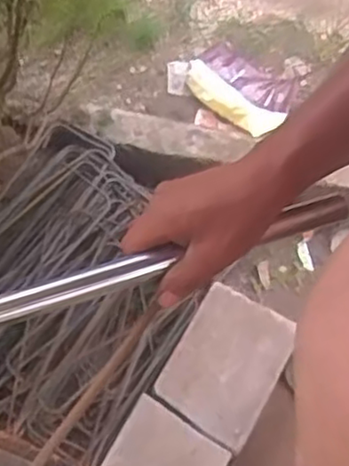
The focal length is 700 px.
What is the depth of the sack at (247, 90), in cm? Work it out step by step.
Edges: (188, 63), (287, 114)
Physical size ≈ 26.8 cm
Size in pixels = √((287 − 188)² + (114 − 63)²) = 111 px
Depth = focal length × physical size / size in pixels = 700 × 26.8 / 111 = 169.0 cm
